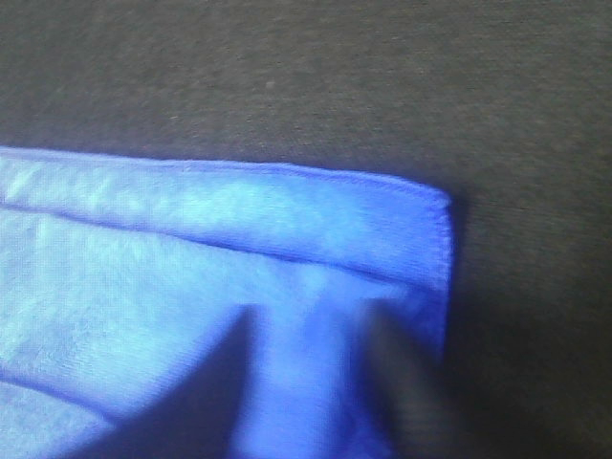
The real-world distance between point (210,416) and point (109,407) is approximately 13 centimeters.
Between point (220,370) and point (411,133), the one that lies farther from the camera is point (411,133).
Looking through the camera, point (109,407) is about 19 centimeters away.
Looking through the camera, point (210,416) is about 8 centimeters away.
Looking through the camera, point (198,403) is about 8 centimeters away.
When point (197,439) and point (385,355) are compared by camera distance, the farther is point (385,355).
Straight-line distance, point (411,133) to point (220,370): 12 centimeters.
